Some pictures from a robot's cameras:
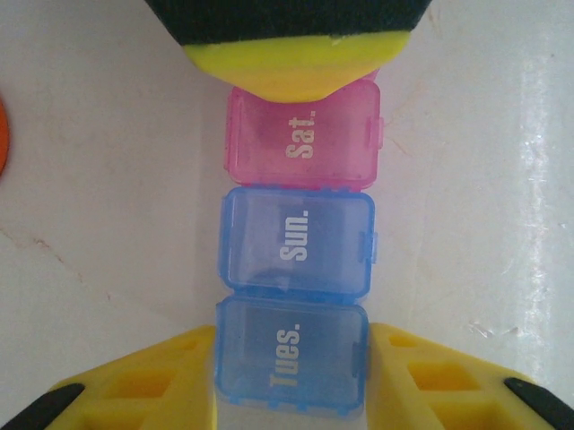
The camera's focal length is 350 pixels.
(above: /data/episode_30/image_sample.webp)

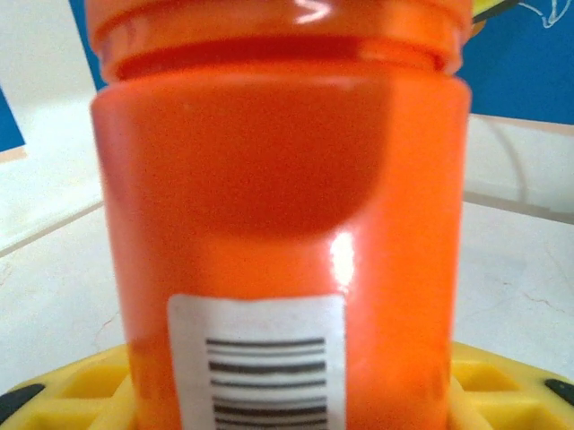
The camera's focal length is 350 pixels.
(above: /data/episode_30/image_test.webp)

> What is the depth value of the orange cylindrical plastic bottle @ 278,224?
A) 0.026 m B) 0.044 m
B
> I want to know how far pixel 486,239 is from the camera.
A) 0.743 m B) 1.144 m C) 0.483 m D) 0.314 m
C
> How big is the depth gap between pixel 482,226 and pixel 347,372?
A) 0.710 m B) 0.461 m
B
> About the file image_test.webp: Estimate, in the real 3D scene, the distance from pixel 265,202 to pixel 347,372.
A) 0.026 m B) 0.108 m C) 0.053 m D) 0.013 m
A
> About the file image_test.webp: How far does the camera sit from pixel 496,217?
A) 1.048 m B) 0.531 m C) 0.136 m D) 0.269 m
B
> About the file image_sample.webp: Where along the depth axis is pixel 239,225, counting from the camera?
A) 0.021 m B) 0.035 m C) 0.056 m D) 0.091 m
D
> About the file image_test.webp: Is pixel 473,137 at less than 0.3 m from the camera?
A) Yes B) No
B
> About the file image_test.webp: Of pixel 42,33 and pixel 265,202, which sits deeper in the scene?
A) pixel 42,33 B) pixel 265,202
A
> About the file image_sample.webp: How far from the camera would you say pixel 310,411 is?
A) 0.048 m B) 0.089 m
B
